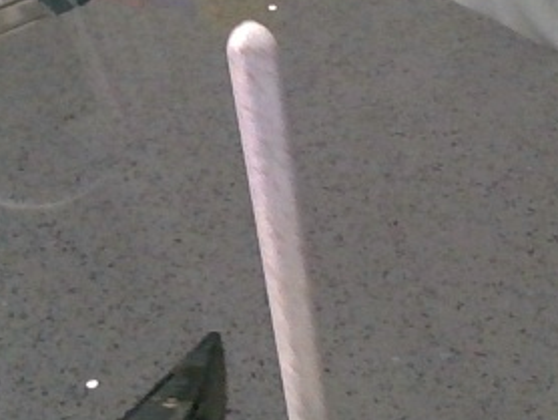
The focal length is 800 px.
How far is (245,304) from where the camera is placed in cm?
36.7

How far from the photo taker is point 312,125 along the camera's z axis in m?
0.466

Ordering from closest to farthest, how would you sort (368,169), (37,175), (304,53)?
1. (368,169)
2. (37,175)
3. (304,53)

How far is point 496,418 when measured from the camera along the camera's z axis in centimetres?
29.6

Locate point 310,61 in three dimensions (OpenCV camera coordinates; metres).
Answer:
(0.021, -0.098, 0.523)

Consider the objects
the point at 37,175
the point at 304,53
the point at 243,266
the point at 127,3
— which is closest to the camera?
the point at 243,266

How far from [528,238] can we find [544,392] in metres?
0.087

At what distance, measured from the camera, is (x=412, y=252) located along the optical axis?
372mm

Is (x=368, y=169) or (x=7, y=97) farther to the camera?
(x=7, y=97)

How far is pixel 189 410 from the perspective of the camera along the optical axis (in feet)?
0.286

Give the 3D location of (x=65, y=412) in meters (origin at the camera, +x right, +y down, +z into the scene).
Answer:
(-0.087, 0.083, 0.343)

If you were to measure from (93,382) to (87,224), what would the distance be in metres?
0.111

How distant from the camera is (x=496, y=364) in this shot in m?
0.314

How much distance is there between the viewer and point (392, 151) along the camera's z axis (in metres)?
0.433

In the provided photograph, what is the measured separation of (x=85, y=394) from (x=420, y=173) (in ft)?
0.636

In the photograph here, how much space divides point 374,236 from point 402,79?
0.139m

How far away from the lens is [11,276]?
41.7 centimetres

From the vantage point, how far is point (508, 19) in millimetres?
501

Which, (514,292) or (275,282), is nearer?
(275,282)

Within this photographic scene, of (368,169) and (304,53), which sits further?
(304,53)

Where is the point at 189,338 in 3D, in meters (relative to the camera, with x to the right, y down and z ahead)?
(-0.038, 0.056, 0.358)

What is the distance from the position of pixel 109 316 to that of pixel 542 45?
30.4 centimetres

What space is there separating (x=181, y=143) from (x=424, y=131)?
14.3 cm
